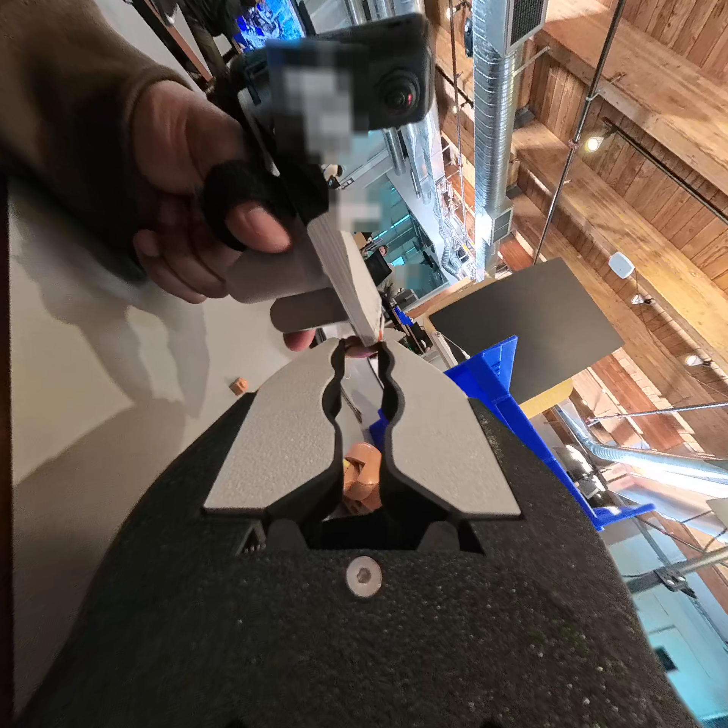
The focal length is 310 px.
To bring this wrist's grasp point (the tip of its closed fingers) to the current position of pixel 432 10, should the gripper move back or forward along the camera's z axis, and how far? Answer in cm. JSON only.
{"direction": "forward", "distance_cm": 382.0}

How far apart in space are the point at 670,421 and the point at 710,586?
2733mm

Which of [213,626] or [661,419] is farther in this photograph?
[661,419]

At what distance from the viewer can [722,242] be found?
8.355 feet

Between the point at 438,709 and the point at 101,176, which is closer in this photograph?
the point at 438,709

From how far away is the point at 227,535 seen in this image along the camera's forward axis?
5.9 centimetres

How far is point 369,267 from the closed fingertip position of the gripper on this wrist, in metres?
4.176

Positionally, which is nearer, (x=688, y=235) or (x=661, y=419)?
(x=688, y=235)

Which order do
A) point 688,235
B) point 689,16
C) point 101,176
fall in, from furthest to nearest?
1. point 688,235
2. point 689,16
3. point 101,176

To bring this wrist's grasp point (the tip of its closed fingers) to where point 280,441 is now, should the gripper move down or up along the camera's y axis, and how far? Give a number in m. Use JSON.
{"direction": "down", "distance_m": 0.028}

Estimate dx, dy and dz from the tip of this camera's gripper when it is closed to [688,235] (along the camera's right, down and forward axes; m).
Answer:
(2.944, -1.158, 2.624)

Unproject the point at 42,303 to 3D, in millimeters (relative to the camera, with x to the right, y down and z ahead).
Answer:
(-134, -25, 127)

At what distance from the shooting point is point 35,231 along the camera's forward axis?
5.56 inches

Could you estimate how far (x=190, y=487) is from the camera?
6.7cm

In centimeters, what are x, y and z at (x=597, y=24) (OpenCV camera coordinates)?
(180.1, -261.3, 235.3)

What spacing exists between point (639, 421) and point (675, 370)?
4.577ft

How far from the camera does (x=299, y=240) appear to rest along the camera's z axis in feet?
0.430

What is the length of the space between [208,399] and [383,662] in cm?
17.2

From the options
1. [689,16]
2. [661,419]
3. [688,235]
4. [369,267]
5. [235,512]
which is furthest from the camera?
[661,419]

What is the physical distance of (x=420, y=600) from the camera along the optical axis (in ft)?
0.155

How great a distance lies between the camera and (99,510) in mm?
108

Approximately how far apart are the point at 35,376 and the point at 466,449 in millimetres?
151

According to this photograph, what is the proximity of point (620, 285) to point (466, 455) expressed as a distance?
518.0cm

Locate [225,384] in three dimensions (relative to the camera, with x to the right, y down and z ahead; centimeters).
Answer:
(-9.2, 1.4, 20.4)

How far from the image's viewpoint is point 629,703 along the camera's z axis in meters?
0.039

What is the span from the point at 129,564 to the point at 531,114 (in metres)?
5.189

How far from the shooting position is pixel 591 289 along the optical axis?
4.226m
